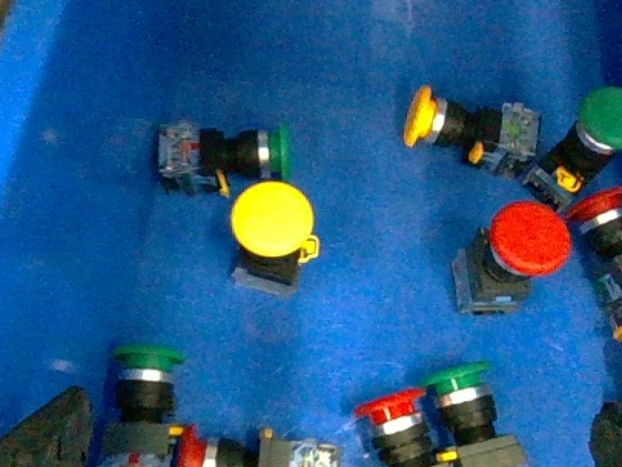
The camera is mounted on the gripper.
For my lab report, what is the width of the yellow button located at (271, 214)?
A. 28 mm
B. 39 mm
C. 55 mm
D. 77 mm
B.
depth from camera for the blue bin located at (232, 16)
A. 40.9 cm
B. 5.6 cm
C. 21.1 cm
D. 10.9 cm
A.
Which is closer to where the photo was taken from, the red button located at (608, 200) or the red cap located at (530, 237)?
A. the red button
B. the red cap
B.
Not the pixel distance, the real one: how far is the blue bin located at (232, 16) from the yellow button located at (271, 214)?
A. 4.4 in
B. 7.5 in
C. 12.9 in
B.
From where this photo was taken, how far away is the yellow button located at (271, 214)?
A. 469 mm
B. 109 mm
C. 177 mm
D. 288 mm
D.
